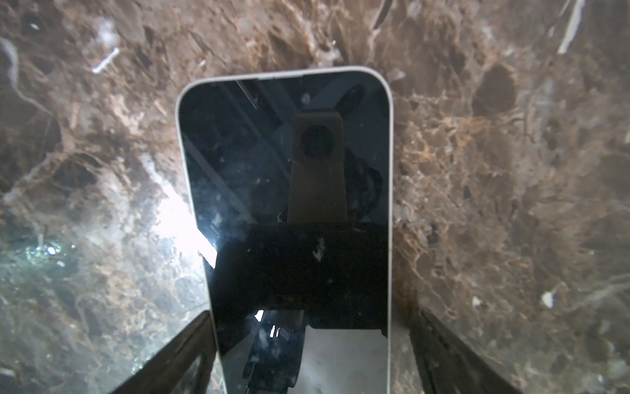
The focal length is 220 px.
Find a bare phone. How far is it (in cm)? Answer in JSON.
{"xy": [285, 137], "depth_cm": 8.0}
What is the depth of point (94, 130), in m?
0.083
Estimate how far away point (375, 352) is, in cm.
9.6
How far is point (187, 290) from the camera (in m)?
0.094
